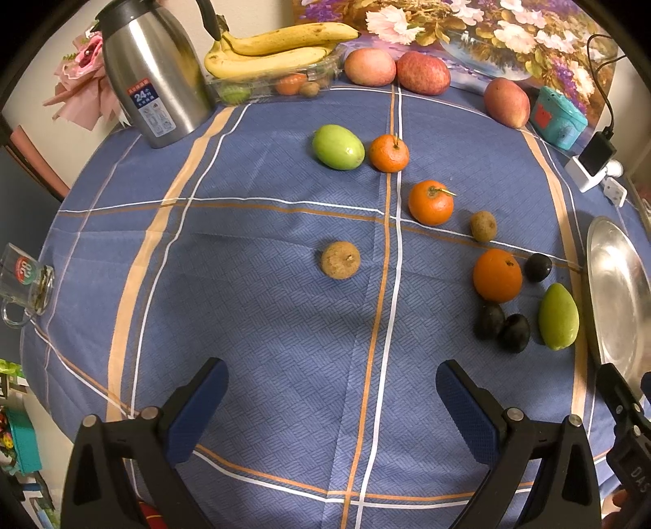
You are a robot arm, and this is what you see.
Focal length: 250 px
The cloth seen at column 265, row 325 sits 17.0 centimeters from the camera.
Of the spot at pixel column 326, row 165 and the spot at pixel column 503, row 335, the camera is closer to the spot at pixel column 503, row 335.
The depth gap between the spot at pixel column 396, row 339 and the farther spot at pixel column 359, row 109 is 8.5 centimeters.
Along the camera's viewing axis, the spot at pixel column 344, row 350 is 16.2 centimeters out.
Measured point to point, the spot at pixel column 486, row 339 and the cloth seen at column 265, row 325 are 16.3 centimeters apart.
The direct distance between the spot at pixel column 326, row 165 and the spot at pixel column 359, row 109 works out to 11.3 centimeters.
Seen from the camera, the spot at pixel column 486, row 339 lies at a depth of 15.6 centimeters.
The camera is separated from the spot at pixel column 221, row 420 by 14.7 centimeters.
